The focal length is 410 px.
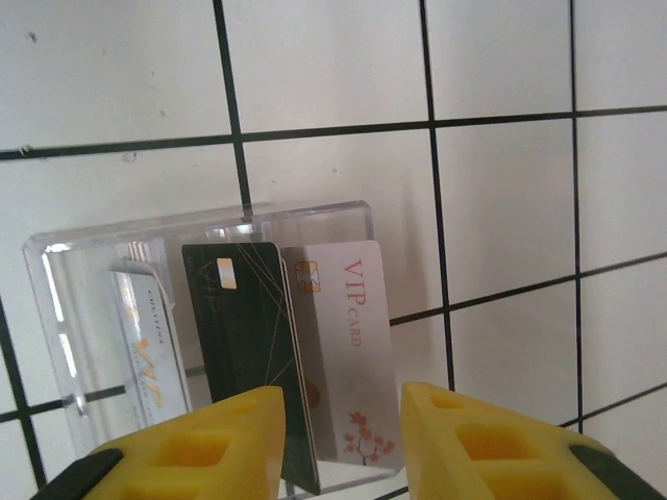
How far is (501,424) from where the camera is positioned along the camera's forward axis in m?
0.070

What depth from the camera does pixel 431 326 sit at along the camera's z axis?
227 millimetres

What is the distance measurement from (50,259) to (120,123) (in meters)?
0.060

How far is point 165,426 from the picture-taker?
0.071 m

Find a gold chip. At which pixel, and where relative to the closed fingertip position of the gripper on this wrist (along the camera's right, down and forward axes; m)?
(227,274), offset (-0.038, -0.028, 0.049)

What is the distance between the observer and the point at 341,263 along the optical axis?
0.140 metres

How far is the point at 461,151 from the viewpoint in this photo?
0.221 metres

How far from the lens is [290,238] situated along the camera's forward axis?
0.192 m

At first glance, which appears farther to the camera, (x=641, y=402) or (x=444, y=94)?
(x=641, y=402)

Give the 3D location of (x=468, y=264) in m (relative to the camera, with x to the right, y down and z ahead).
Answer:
(0.076, 0.005, 0.230)

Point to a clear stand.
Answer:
[208, 234]

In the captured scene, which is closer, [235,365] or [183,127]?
[235,365]

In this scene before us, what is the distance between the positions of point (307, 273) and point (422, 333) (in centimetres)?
10.6

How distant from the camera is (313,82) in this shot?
0.189 meters

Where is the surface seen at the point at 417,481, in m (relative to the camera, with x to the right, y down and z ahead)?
(0.016, 0.042, 0.076)

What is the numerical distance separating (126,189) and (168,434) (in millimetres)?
127

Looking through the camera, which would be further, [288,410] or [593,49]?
[593,49]

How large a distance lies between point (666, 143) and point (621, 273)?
0.093 meters

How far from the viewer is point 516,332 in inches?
9.80
